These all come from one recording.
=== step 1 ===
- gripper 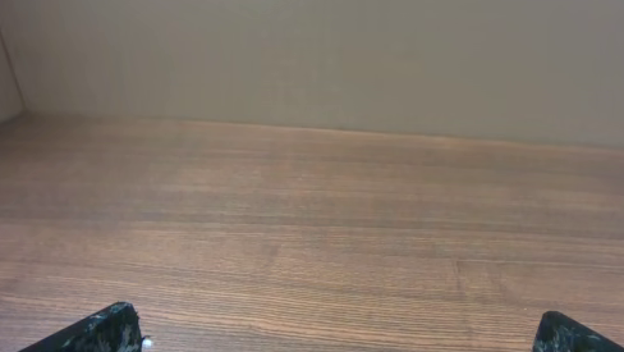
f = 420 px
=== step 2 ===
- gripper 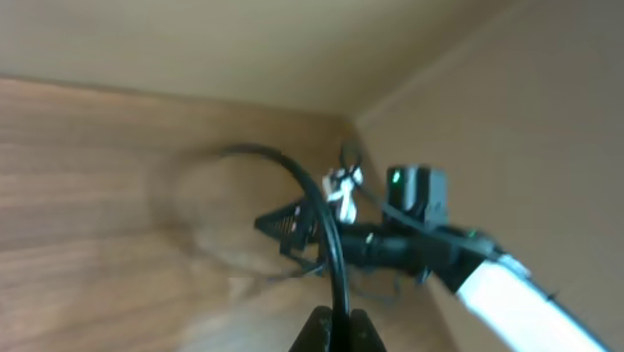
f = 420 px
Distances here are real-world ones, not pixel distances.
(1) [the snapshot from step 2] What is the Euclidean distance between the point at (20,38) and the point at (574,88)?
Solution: 88.0cm
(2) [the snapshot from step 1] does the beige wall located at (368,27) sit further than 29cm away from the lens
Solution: Yes
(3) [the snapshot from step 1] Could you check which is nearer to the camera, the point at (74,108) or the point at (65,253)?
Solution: The point at (65,253)
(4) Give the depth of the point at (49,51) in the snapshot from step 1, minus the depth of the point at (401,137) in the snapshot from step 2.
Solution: -35.7cm
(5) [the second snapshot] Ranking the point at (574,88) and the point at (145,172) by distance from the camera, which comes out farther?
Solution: The point at (574,88)
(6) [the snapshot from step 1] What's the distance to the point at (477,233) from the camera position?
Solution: 40.5cm
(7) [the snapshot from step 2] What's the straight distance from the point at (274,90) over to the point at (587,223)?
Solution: 65.9cm
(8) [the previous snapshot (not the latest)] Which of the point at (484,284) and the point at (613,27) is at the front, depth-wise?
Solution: The point at (484,284)
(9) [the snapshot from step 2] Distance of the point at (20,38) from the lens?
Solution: 51.9cm
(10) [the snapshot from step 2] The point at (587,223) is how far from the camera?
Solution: 74.8cm
